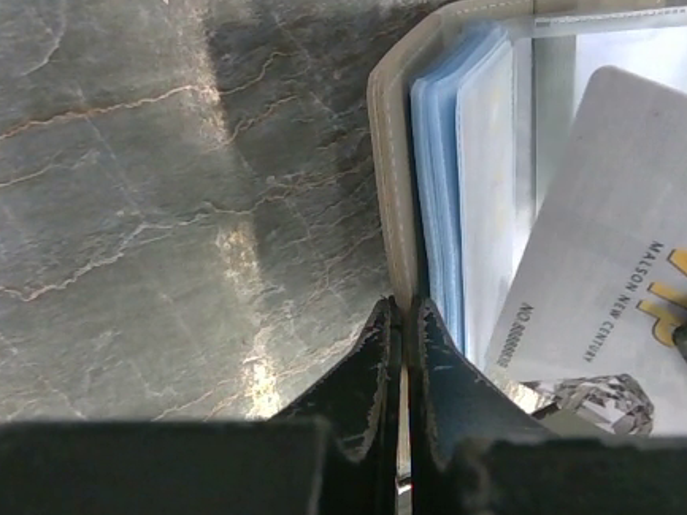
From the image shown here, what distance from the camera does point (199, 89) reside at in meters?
0.15

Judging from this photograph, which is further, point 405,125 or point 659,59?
point 659,59

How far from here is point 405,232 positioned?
5.14 inches

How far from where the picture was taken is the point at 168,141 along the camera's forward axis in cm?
15.1

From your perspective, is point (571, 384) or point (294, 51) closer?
point (571, 384)

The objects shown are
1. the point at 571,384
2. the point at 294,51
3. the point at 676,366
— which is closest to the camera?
the point at 676,366

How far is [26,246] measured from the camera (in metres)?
0.15

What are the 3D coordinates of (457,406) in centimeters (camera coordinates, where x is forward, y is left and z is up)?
(8.4, -1.6, -2.0)

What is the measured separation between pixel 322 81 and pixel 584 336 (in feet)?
0.30

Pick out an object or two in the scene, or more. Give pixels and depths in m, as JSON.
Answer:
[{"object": "credit card", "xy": [675, 224], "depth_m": 0.106}]

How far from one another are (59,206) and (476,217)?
3.69 inches

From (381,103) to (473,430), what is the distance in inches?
2.59

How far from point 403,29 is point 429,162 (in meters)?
0.06

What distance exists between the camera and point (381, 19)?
16.3 cm

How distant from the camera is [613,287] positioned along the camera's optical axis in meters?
0.12

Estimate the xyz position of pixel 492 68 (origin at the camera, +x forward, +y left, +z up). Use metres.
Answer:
(0.141, -0.035, 0.044)

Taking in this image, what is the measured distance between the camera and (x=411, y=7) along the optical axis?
0.17m

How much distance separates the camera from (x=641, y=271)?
113 mm
